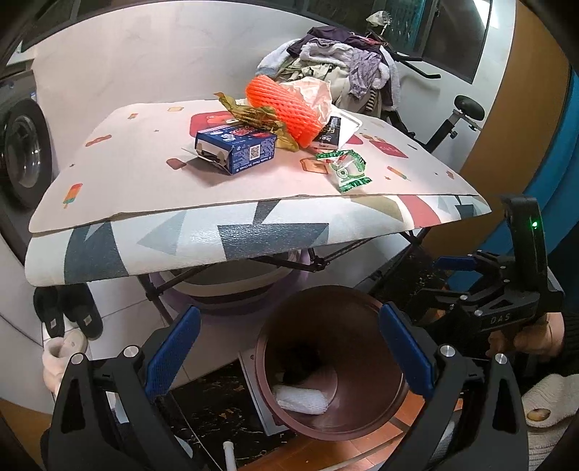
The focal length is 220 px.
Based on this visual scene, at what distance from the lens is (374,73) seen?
78.4 cm

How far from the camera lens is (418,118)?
122.3cm

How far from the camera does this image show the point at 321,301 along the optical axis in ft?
1.268

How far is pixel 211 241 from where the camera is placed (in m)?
0.202

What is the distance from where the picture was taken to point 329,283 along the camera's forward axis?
801 millimetres

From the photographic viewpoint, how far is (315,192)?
276mm

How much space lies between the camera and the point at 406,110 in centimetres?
128.3

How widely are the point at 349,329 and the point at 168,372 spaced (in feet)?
1.369

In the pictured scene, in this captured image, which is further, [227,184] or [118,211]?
[227,184]

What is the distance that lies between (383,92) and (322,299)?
43.21 inches

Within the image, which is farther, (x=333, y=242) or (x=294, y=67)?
(x=294, y=67)

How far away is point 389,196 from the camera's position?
1.042 ft

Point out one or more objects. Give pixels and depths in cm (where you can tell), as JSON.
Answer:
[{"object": "basin", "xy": [231, 286], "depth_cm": 48.6}, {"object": "washing machine", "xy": [21, 155]}, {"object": "green wrapper", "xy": [345, 170], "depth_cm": 28.9}, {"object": "orange foam net", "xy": [286, 108]}, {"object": "folding table", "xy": [144, 163], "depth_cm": 25.8}, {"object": "blue carton", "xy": [235, 148], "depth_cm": 24.0}]

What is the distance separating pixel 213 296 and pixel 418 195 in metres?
0.470

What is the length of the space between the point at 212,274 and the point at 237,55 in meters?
1.196

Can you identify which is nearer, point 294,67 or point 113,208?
point 113,208

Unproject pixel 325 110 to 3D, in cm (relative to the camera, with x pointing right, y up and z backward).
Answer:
(6.2, 21.4, -31.7)

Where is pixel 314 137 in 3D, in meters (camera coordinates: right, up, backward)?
(0.042, 0.164, -0.327)
